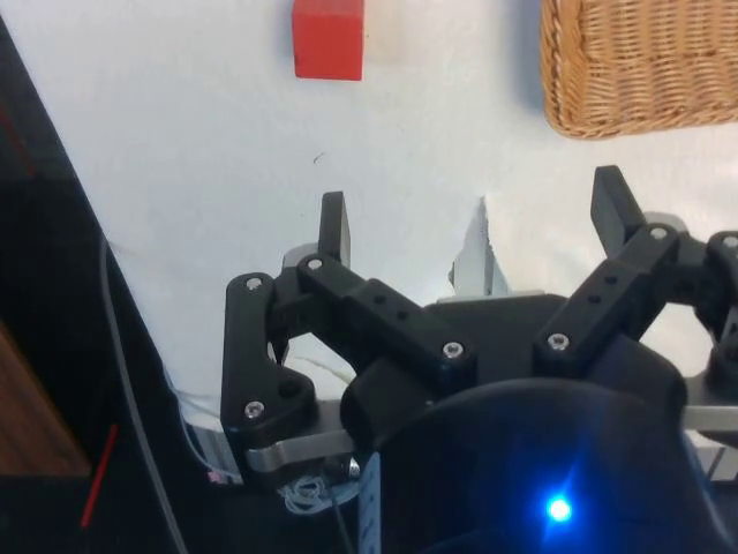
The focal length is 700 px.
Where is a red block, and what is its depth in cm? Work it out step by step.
Pixel: (326, 25)
Edges: (293, 40), (362, 40)
Span in pixels = 362 - 293 = 69 px
Actual span ≈ 4.9 cm
Distance = focal length · actual span / span in pixels = 700 · 4.9 / 69 = 49.7 cm
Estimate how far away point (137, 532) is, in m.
1.070
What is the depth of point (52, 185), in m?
1.551
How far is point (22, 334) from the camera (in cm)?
134.8
